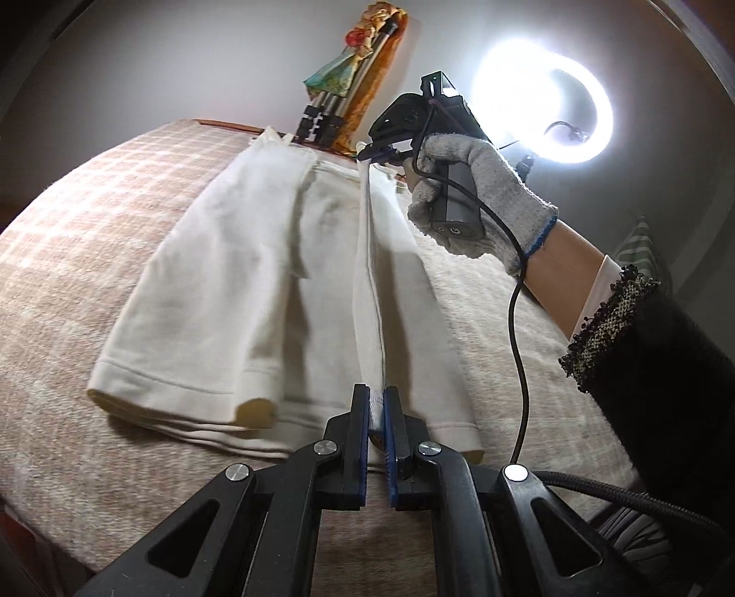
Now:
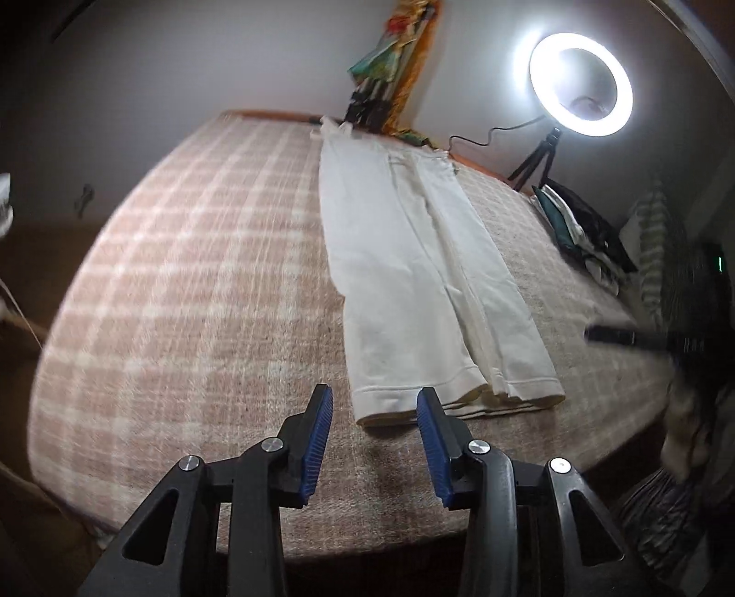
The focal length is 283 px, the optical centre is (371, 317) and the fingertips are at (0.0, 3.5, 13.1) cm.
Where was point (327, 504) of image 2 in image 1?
[53, 483]
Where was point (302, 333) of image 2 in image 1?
[105, 299]
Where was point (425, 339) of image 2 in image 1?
[227, 330]
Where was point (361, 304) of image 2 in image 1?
[165, 275]
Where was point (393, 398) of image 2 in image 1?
[132, 383]
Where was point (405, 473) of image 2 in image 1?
[133, 493]
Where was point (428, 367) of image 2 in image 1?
[211, 365]
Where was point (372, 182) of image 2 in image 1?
[281, 178]
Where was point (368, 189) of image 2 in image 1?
[267, 183]
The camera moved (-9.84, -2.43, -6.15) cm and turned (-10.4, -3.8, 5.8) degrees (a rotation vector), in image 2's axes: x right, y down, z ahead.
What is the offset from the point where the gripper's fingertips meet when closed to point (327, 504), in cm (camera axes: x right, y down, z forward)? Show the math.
Same point in image 1: (53, 483)
Lens distortion: too large to triangulate
Estimated depth ≈ 12.1 cm
Right of the camera ≈ -2.2 cm
Down from the camera ≈ 9.7 cm
Offset = (right, down, depth) - fingertips = (-2.2, 9.7, 12.1) - (0.0, 3.5, 13.1) = (-2.2, 6.2, -1.0) cm
Between the fingers? no
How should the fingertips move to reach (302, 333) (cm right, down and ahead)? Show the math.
Same point in image 1: (105, 299)
Lens distortion: too large to triangulate
Estimated depth ≈ 17.2 cm
Right of the camera = (x - centre x) × depth / focal length = (302 - 371) × 17.2 / 283 = -4.2 cm
Down from the camera = (y - centre y) × depth / focal length = (333 - 317) × 17.2 / 283 = 1.0 cm
Offset = (right, down, depth) - fingertips = (-4.2, 1.0, 17.2) - (0.0, 3.5, 13.1) = (-4.2, -2.5, 4.1) cm
Between the fingers? no
